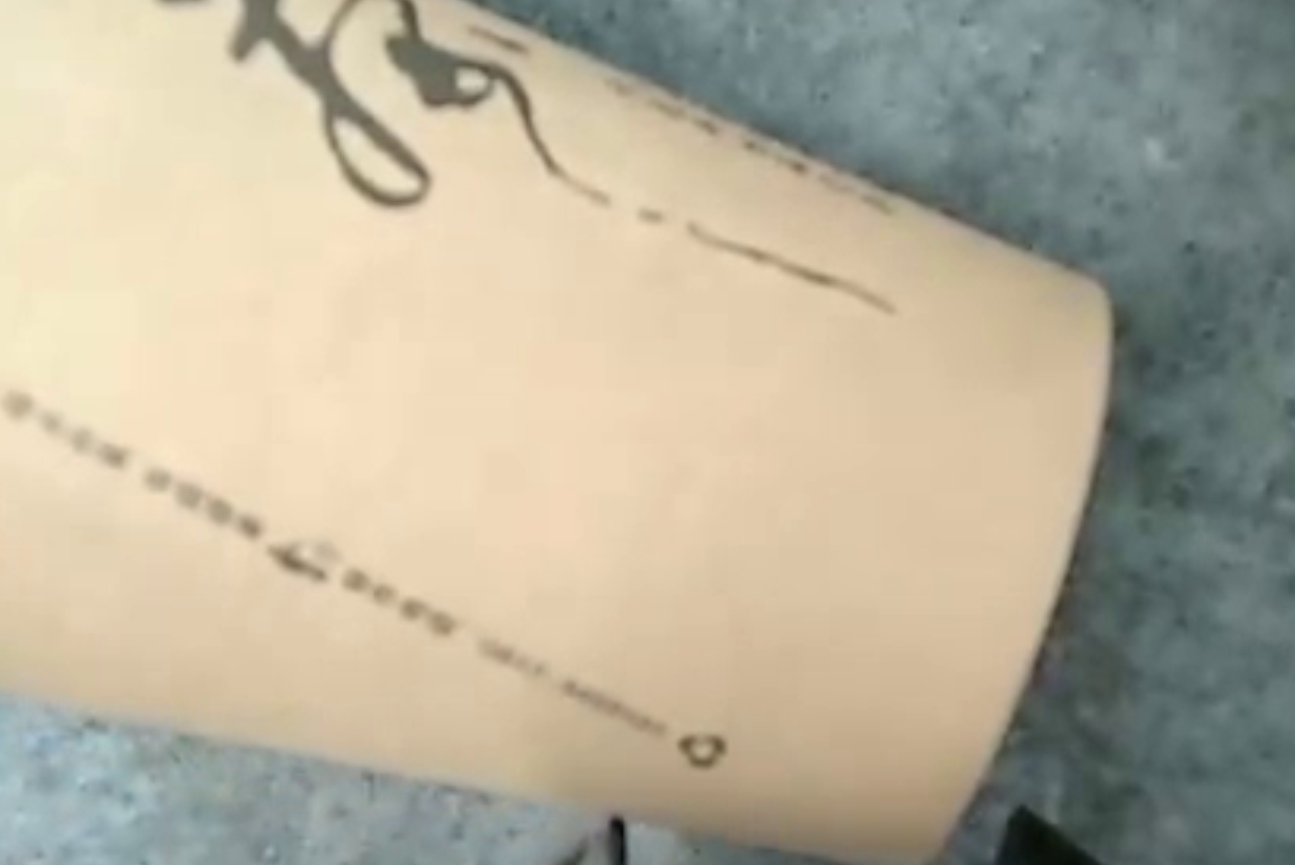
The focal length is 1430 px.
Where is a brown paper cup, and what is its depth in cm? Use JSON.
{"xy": [289, 359], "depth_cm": 9.2}
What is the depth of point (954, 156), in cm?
15.2
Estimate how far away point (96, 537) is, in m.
0.094
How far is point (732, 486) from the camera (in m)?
0.097
